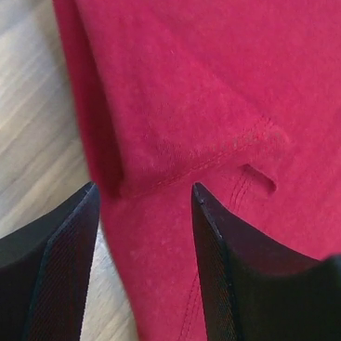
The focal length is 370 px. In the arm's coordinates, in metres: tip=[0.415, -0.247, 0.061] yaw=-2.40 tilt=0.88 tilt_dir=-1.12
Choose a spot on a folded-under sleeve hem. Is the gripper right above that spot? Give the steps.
Folded-under sleeve hem: at (217, 154)
Where the gripper would land: (135, 186)
Error right in the picture ≈ 0.039 m
Error up in the picture ≈ 0.013 m
Picture right, in the arm's axes = (cos(yaw), sin(yaw)) = (cos(-2.40), sin(-2.40)) = (-0.737, -0.675)
Picture up, in the arm's axes = (-sin(yaw), cos(yaw)) = (0.675, -0.737)
Move = error right × picture right + error up × picture up = 0.039 × (-0.737, -0.675) + 0.013 × (0.675, -0.737) = (-0.020, -0.036) m
Target = tip + move = (0.415, -0.247) + (-0.020, -0.036) = (0.395, -0.283) m
Distance to move = √((-0.020)² + (-0.036)²) = 0.041 m
Lined up (within 0.02 m)? 0.041 ≥ 0.02, so no
